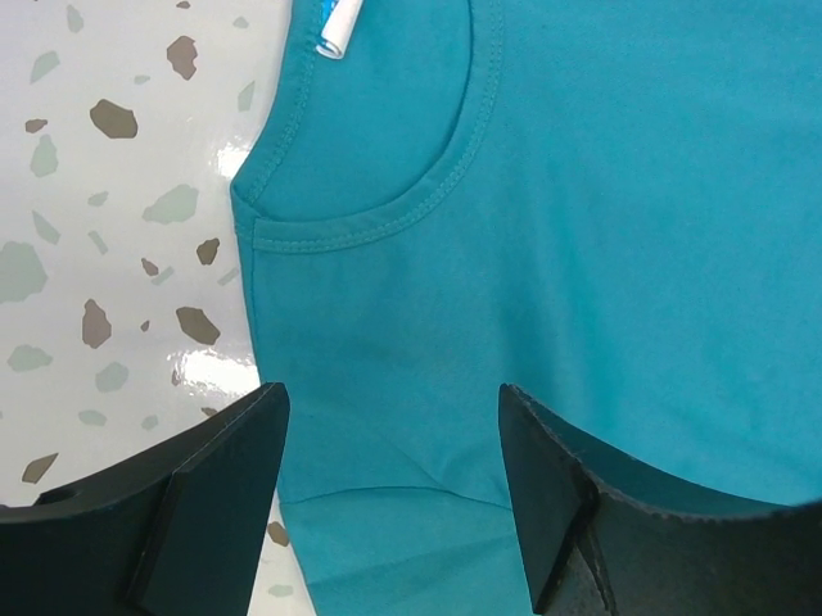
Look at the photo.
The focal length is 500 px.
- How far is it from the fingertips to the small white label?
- Looks like 15 cm.
